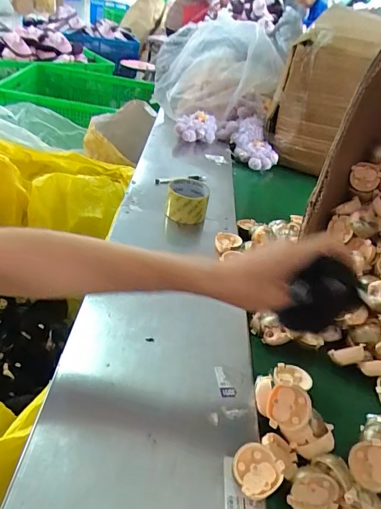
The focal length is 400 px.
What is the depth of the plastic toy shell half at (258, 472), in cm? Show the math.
Edge pixels: (238, 449), (274, 492)
True size ~ 5.5 cm
Size in pixels = sqrt((274 - 238)**2 + (492 - 449)**2) = 56 px
Depth = focal length * true size / size in pixels = 400 * 5.5 / 56 = 39.3 cm
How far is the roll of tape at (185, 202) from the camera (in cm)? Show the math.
Edge pixels: (188, 178), (188, 225)
True size ~ 9.5 cm
Size in pixels = 225 - 178 = 47 px
Depth = focal length * true size / size in pixels = 400 * 9.5 / 47 = 80.9 cm
